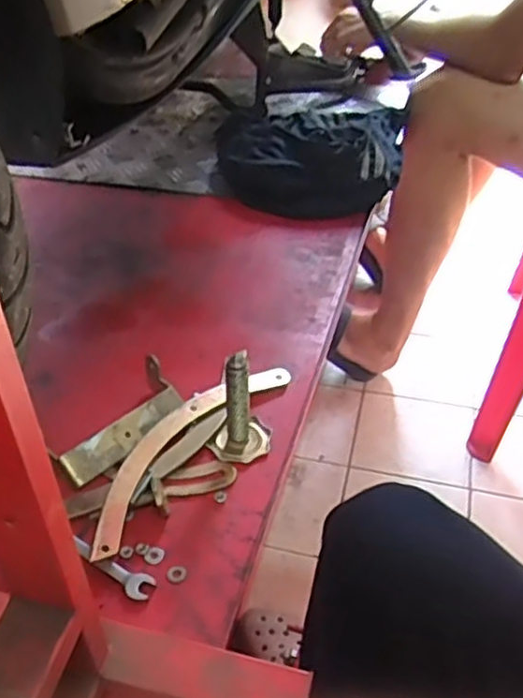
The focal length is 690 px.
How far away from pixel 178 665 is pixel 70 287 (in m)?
0.501

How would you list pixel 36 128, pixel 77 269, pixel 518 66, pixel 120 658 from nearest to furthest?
1. pixel 120 658
2. pixel 36 128
3. pixel 77 269
4. pixel 518 66

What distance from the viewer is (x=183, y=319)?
0.726 metres

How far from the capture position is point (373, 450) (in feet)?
4.166

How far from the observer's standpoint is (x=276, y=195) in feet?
3.039

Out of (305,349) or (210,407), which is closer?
(210,407)

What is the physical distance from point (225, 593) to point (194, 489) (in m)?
0.103

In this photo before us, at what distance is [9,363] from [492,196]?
53.15 inches

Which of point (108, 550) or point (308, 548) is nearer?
point (108, 550)

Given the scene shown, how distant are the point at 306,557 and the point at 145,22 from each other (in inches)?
31.12

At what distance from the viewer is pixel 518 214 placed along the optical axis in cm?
149.5

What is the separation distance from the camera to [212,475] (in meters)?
0.564

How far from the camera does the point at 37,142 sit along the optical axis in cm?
58.6

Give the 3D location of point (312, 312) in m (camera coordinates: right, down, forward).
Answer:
(0.051, -0.035, 0.750)

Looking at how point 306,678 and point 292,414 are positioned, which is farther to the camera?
point 292,414

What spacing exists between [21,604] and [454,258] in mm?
1415

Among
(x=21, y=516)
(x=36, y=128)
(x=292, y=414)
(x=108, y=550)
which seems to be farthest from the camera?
(x=292, y=414)

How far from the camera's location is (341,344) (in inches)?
53.64

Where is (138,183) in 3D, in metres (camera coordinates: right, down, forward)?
(-0.173, -0.224, 0.981)

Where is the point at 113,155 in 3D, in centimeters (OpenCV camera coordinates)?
(-22.3, -28.1, 105.6)

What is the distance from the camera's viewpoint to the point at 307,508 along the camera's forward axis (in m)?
1.145

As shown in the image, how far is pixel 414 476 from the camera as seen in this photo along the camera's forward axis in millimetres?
1229

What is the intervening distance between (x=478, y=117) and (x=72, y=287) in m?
0.638
